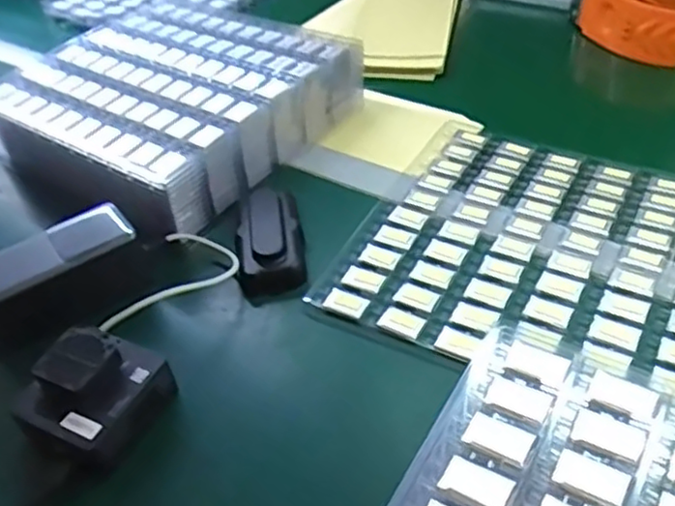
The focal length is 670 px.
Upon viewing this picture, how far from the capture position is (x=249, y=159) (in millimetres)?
578

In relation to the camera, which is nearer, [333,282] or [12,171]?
[333,282]

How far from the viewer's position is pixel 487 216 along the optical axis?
543 millimetres

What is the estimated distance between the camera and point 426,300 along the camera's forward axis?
1.571 ft

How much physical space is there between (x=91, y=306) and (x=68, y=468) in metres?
0.160

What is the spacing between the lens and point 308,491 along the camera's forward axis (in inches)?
16.29

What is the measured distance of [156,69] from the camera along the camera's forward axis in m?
0.624

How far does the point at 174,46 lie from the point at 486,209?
34.1 cm

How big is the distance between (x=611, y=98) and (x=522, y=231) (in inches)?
15.01

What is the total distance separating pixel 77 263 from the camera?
473 mm

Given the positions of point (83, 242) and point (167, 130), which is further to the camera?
point (167, 130)

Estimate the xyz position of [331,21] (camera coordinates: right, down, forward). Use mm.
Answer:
(-8, -283, 832)

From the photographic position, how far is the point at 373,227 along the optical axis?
1.807 ft

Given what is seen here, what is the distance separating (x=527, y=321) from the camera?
0.456m

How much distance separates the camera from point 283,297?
1.617 feet

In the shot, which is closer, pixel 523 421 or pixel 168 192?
pixel 523 421

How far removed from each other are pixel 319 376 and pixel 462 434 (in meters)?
0.147

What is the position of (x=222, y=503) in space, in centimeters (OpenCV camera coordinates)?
(-6.9, 15.1, 39.5)

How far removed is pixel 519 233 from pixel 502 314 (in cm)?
8.7

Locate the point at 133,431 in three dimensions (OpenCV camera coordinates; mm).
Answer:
(-126, 111, 405)

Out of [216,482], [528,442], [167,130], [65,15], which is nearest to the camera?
[528,442]

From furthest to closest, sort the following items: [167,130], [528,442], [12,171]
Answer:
[12,171] → [167,130] → [528,442]

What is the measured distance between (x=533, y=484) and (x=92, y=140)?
0.428 metres
